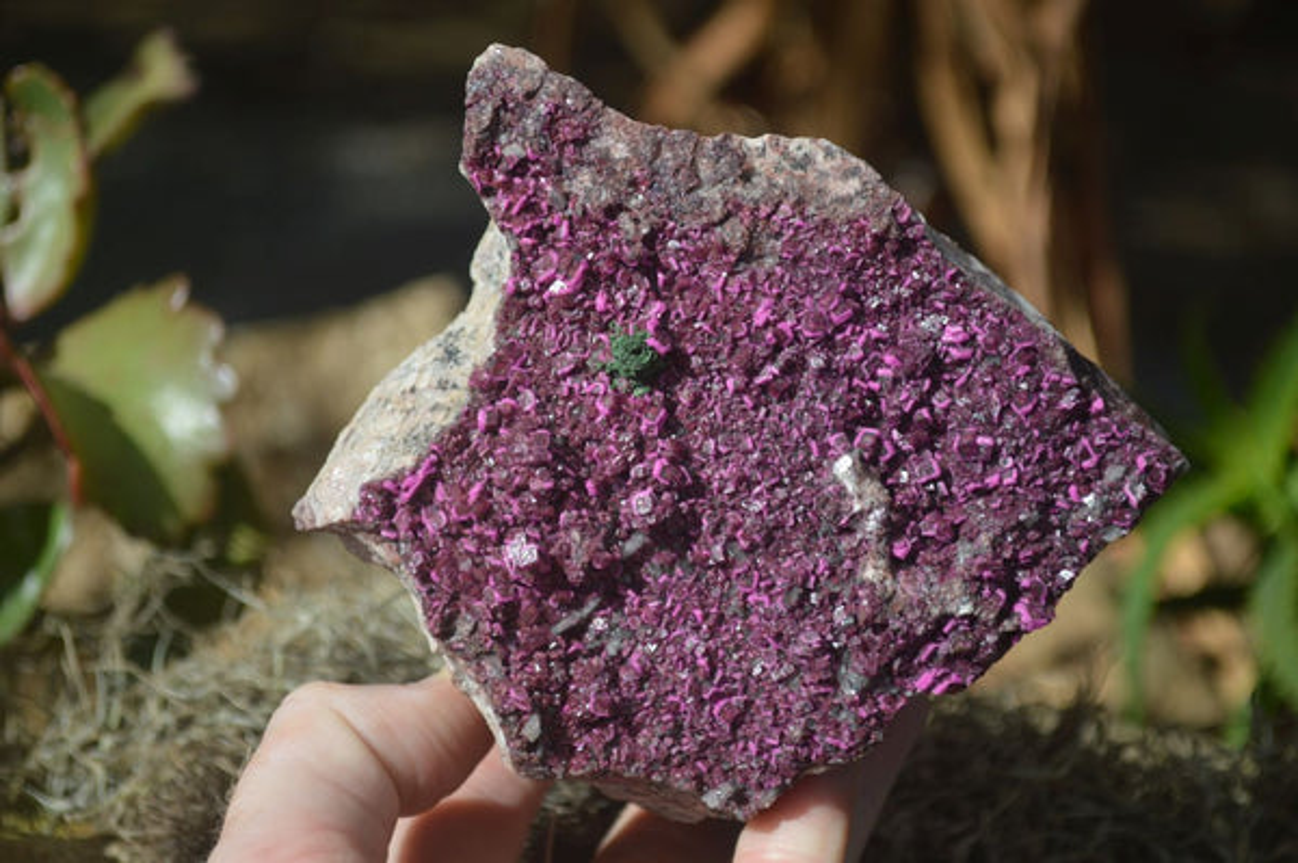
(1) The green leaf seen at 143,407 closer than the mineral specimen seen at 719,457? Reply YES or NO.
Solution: NO.
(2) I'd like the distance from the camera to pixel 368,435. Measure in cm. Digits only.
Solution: 30.3
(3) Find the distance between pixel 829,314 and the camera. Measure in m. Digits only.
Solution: 0.300
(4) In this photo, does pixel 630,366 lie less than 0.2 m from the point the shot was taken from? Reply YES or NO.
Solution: NO.
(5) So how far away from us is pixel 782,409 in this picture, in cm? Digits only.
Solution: 30.1
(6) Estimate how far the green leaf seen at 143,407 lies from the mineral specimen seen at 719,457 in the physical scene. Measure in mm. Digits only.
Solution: 148
